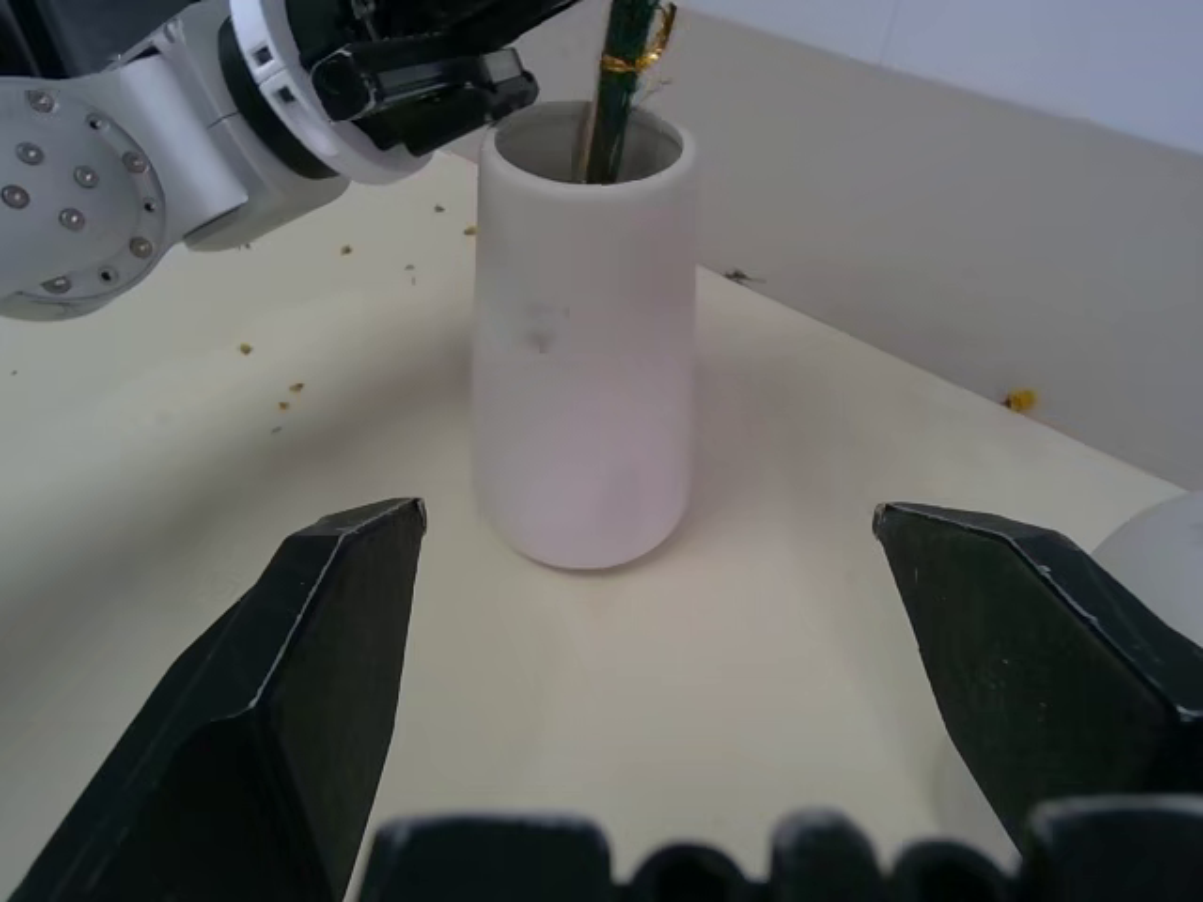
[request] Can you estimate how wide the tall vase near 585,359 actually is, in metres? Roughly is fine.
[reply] 0.07 m
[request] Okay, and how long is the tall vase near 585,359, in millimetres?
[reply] 149 mm
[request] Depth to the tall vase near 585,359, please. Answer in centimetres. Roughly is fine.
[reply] 21 cm
